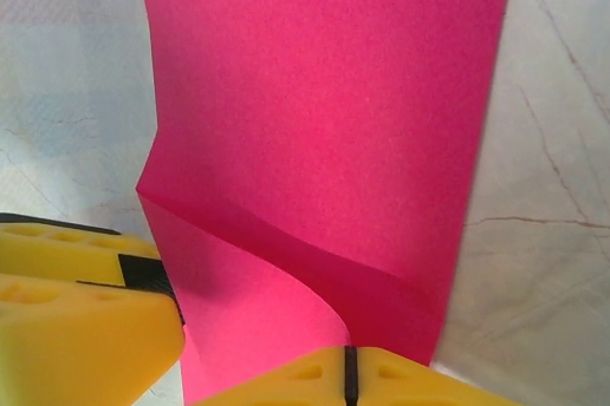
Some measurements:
Estimate the left/right move needed to align the gripper with the paper seen at (326, 65). In centimetres, please.
0.5 centimetres left

Self-check: in my camera frame, up or down to aim at the paper seen at (326, 65)?
A. up
B. down
A.

Along the direction of approach, how far does the paper seen at (326, 65) lie ahead of the tips?
A. 1.2 centimetres
B. 5.5 centimetres
C. 11.8 centimetres
D. 2.6 centimetres
D.

